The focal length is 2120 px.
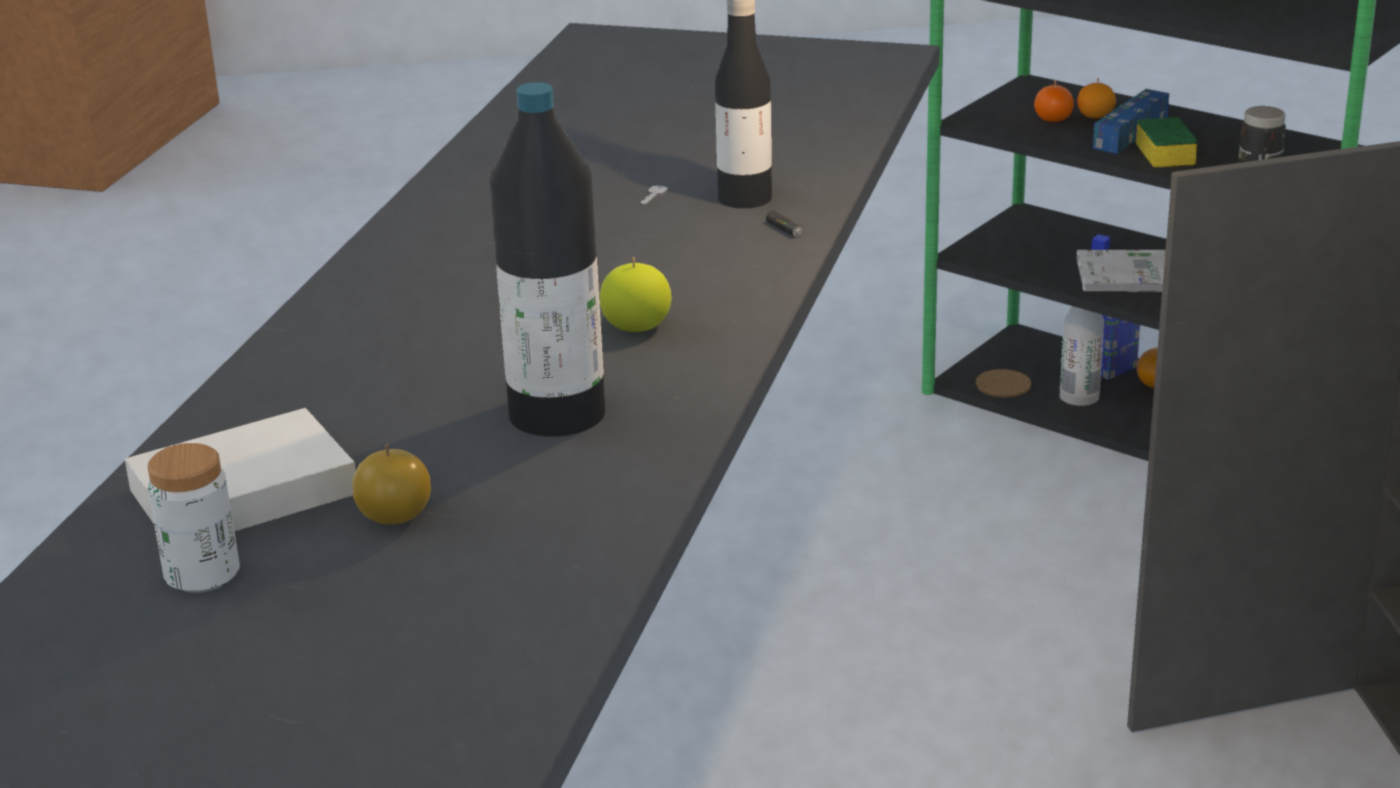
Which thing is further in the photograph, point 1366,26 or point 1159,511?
point 1366,26

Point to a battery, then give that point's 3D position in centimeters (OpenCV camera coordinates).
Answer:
(784,223), at (9.0, -18.2, 226.2)

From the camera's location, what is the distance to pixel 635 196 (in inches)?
93.28

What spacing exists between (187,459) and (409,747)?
1.040ft

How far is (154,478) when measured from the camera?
1.641 m

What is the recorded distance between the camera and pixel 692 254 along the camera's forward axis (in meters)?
2.228

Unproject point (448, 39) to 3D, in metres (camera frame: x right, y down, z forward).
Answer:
(-0.608, -0.857, 5.131)

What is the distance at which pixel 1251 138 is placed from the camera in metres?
3.095

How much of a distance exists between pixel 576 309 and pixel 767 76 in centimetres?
54.5

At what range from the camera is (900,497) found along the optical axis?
3.292 metres

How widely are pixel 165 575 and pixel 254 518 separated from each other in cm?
10.7

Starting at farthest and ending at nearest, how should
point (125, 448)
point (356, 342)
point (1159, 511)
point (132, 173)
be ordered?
point (132, 173) > point (125, 448) > point (1159, 511) > point (356, 342)

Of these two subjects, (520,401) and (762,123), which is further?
(762,123)

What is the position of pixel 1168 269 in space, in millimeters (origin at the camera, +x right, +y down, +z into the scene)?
(539, -143, 2443)

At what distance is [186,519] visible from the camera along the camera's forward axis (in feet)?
5.405

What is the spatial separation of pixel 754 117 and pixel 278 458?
0.724 meters

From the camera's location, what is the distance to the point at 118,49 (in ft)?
14.688

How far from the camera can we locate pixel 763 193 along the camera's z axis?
91.73 inches
